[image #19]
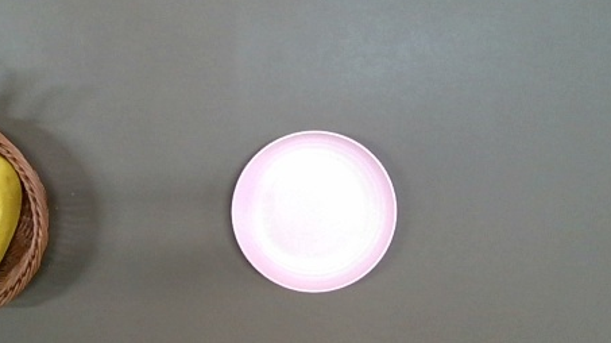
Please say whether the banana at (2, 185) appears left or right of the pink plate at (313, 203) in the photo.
left
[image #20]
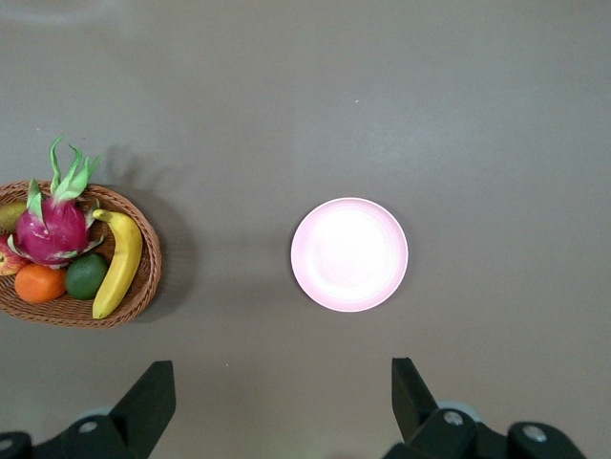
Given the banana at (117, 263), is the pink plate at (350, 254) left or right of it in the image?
right
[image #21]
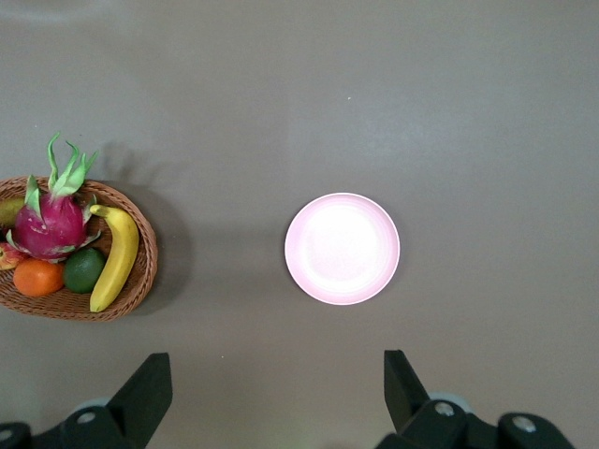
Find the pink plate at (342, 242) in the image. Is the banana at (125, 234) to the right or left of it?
left
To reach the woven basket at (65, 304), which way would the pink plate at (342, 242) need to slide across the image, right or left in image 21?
left
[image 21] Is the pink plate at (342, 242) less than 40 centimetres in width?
yes
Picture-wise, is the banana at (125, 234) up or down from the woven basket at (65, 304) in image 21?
up
